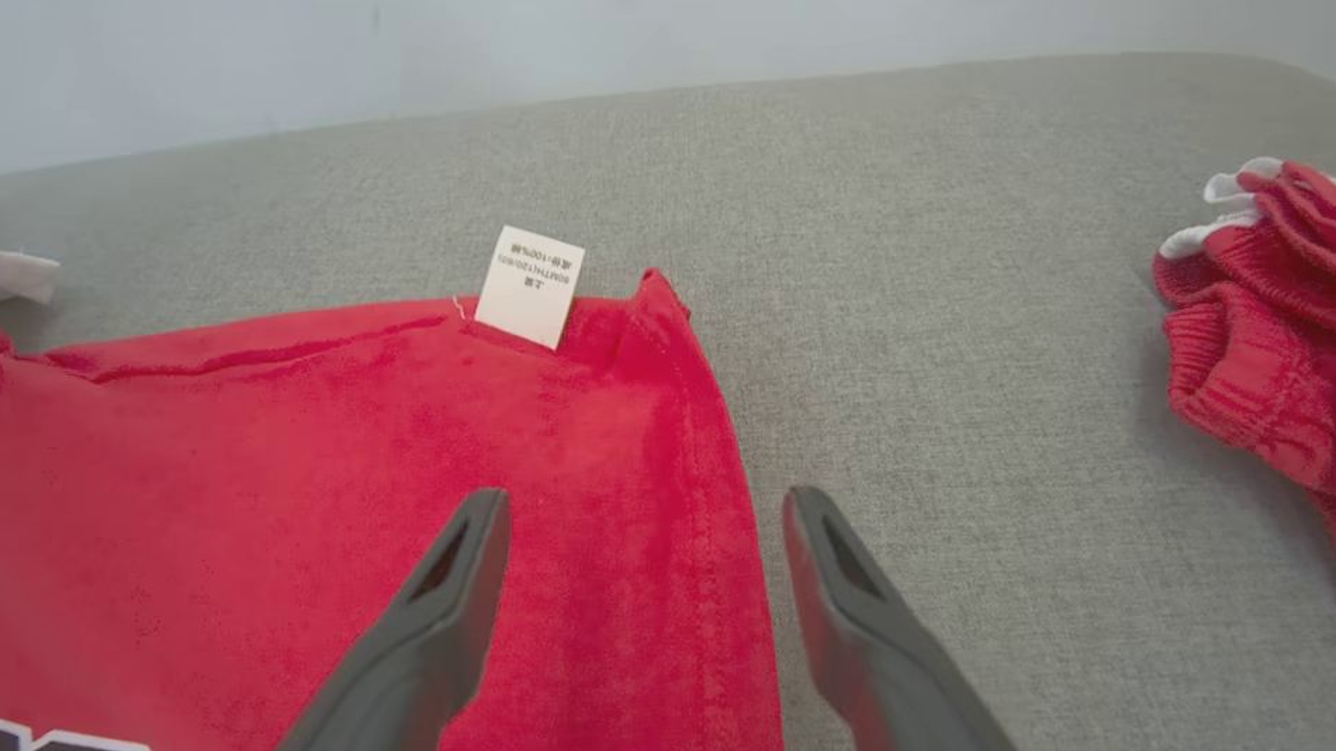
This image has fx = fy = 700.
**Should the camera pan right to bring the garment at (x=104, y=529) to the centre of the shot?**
No

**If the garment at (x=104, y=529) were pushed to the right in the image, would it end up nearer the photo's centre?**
Yes

